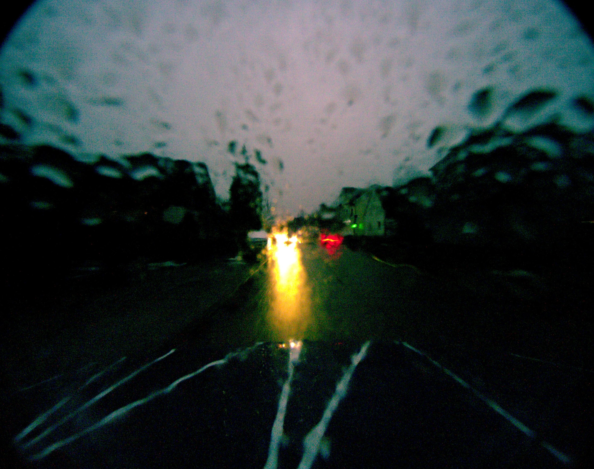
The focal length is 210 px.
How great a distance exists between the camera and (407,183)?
698 inches

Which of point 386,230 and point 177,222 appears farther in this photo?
point 386,230

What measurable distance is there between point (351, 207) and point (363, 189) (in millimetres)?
7569

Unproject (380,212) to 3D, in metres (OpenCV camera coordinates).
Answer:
(14.35, -4.25, 36.43)

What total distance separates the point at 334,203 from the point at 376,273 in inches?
1215

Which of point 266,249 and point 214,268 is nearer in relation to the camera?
point 214,268

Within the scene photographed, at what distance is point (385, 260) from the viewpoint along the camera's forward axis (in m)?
12.4

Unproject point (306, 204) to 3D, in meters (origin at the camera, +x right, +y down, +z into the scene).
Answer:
(1.24, -4.99, 32.11)

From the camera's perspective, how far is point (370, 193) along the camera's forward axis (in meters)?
47.7

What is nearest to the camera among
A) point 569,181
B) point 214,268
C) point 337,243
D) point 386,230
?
point 214,268

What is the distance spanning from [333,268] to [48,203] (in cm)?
1769

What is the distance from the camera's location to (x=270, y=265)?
37.7 feet

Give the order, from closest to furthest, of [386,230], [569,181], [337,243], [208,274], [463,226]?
[208,274] → [569,181] → [463,226] → [337,243] → [386,230]

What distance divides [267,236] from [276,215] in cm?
615

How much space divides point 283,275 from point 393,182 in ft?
47.6

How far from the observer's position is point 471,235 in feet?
60.7

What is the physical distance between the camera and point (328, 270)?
9183 mm

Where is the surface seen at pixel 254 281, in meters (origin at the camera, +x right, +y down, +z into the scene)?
(-1.62, 1.64, 7.70)

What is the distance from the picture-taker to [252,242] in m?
15.8

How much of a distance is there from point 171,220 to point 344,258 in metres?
12.1

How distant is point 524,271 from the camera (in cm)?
762

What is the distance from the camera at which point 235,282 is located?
722 cm

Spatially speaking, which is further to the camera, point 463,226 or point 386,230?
point 386,230
